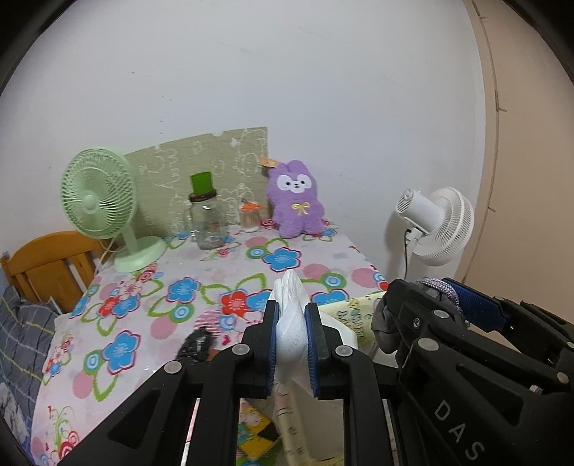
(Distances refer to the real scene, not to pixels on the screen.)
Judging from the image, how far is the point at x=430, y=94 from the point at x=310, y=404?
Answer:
roughly 39.5 inches
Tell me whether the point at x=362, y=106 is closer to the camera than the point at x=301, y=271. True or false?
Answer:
false
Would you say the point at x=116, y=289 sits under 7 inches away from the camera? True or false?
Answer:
false
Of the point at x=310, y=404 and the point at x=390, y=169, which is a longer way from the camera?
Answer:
the point at x=390, y=169
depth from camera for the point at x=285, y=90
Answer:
roughly 19.8 inches
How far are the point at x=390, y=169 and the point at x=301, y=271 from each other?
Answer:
roughly 21.1 inches
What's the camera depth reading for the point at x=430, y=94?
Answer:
roughly 22.0 inches
